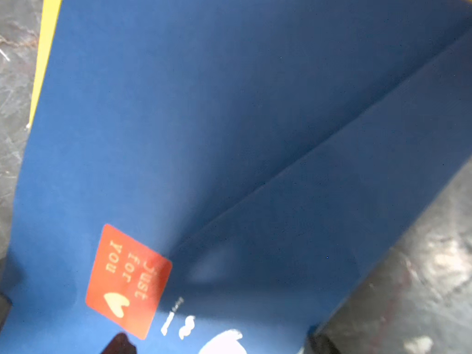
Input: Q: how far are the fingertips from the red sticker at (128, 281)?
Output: Approximately 4.2 cm.
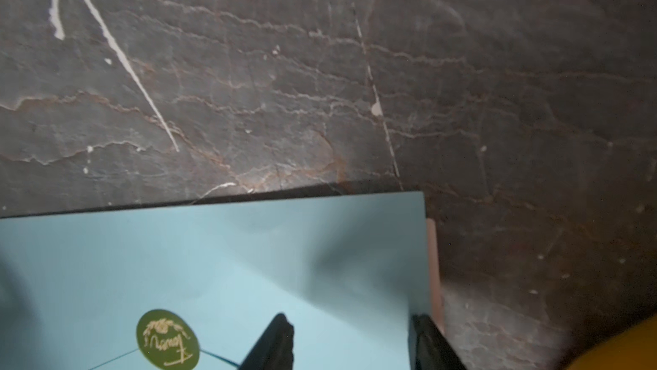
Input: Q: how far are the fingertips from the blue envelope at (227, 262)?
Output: Approximately 5.6 cm.
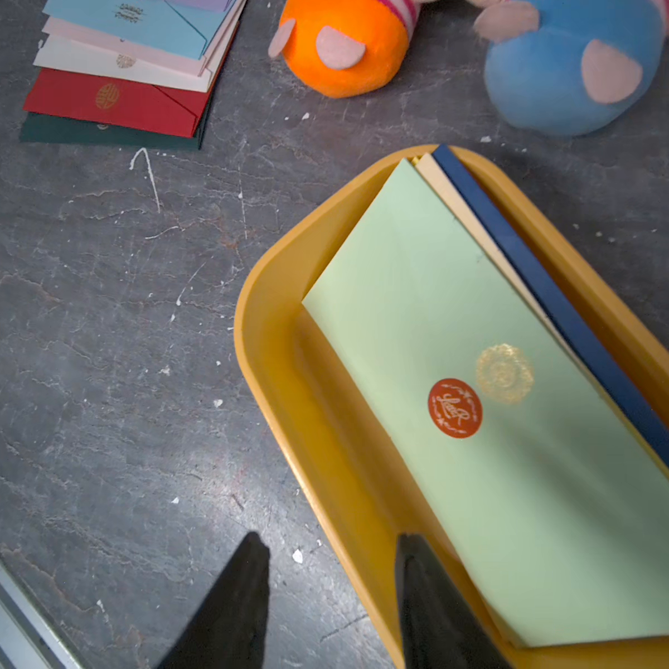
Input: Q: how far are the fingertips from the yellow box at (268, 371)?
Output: Approximately 12.9 cm.
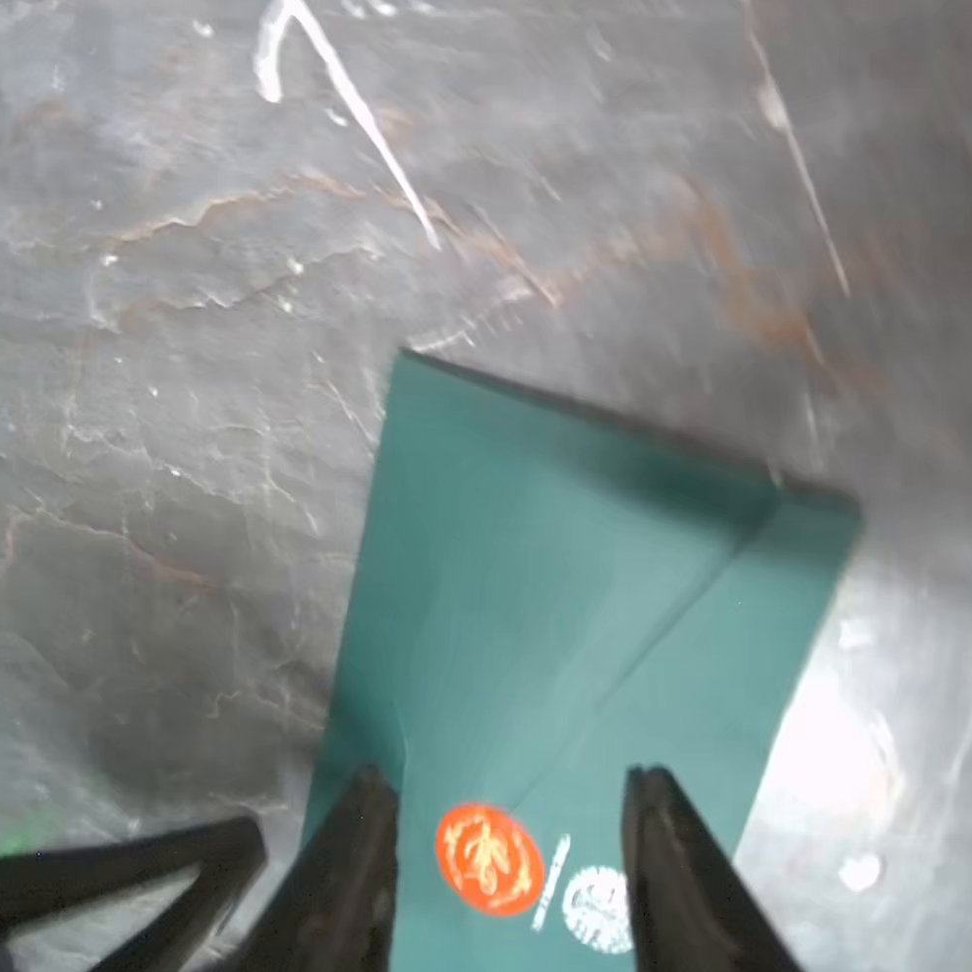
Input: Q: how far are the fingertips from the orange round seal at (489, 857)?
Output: Approximately 9.7 cm.
